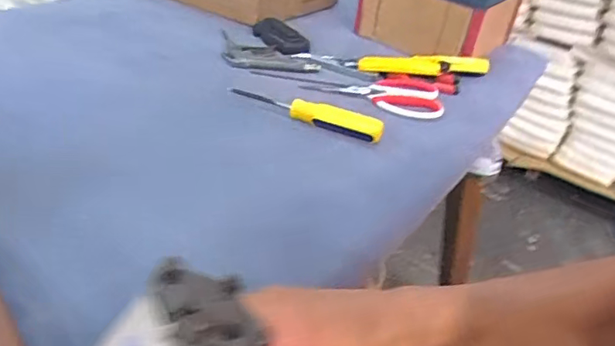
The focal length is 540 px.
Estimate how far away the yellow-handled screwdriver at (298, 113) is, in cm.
64.9
